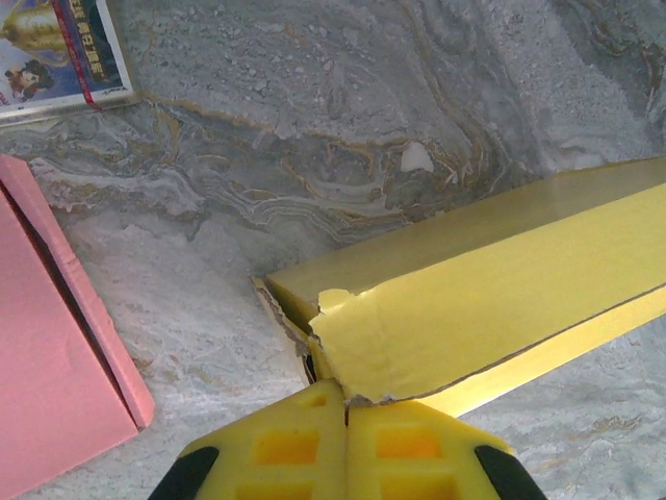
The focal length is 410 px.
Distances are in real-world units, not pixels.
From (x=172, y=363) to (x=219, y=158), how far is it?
10.9 cm

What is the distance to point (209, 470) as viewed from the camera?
0.188 ft

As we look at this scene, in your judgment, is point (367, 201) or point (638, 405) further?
point (638, 405)

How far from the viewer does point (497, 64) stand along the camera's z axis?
0.25m

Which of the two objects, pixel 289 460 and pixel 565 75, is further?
pixel 565 75

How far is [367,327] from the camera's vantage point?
9.2cm

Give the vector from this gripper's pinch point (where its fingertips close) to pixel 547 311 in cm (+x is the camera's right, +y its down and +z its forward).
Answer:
(4.7, -2.1, 0.1)

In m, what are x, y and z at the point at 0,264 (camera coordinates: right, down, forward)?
(-0.133, 0.005, 0.159)

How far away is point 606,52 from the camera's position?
273mm

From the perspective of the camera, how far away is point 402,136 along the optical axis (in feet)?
0.78

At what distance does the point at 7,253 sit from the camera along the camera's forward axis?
159 mm

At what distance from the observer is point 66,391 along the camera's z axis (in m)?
0.17

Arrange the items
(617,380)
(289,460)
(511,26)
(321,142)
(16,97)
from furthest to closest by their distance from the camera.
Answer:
(617,380) > (511,26) > (321,142) > (16,97) > (289,460)

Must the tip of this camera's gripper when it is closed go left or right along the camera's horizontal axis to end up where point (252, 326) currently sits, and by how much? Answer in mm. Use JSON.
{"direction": "left", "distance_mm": 48}

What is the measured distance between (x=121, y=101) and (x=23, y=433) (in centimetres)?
14.8

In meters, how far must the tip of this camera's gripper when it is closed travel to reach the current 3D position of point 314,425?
0.02

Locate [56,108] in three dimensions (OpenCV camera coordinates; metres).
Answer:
(-0.118, -0.060, 0.170)

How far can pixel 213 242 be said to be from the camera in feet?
0.70

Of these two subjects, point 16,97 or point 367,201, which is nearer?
point 16,97

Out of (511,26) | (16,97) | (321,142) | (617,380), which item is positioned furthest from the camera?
(617,380)

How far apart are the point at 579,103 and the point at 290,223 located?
21.1 centimetres

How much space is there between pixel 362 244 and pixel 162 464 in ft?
0.53

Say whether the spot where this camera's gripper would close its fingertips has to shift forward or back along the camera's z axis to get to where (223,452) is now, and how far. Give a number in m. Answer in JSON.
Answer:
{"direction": "back", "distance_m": 0.031}

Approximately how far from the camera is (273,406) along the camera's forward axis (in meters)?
0.08

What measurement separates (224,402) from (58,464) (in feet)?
0.25

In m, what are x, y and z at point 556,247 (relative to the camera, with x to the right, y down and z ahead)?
(0.057, -0.001, 0.107)

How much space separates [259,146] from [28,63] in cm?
10.0
